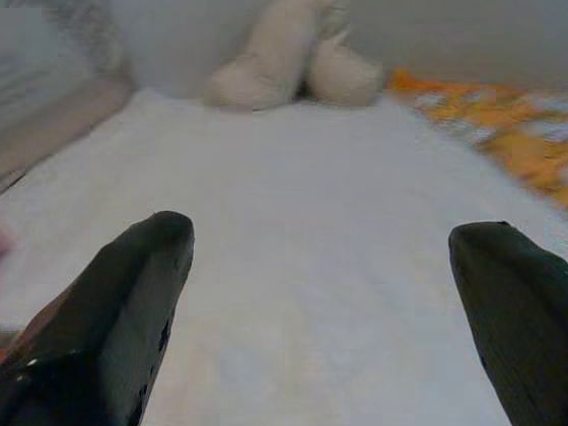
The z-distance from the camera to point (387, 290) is 16.4 in.
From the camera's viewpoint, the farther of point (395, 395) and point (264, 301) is point (264, 301).
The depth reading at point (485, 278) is 3.4 in.
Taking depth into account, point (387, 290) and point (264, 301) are 4.9 in apart.
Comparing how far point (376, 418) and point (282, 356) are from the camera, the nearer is point (376, 418).
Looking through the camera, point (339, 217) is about 21.7 in away.
